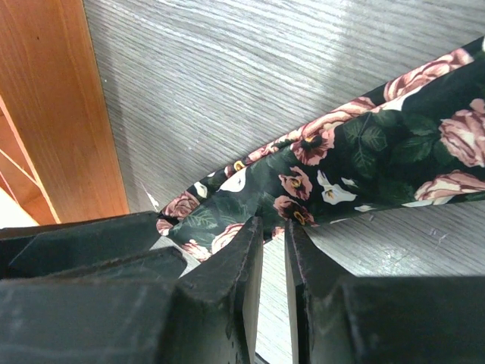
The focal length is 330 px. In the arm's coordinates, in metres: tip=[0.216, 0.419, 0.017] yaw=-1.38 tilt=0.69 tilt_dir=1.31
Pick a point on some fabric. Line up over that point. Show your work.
Fabric: at (480, 129)
Going straight down, the gripper lands at: (272, 225)
Offset right in the picture ≈ 0.066 m
Offset up in the picture ≈ 0.069 m
Picture right, in the arm's axes = (cos(yaw), sin(yaw)) = (cos(-1.38), sin(-1.38)) = (0.190, -0.982)
Picture up, in the arm's axes = (-sin(yaw), cos(yaw)) = (0.982, 0.190)
Move = offset right × picture right + offset up × picture up = 0.066 × (0.190, -0.982) + 0.069 × (0.982, 0.190) = (0.080, -0.052) m
New position = tip + move = (0.216, 0.419) + (0.080, -0.052) = (0.296, 0.367) m
Distance to move = √(0.080² + (-0.052)²) = 0.095 m
Lined up before moving (within 0.02 m)? 0.095 ≥ 0.02, so no
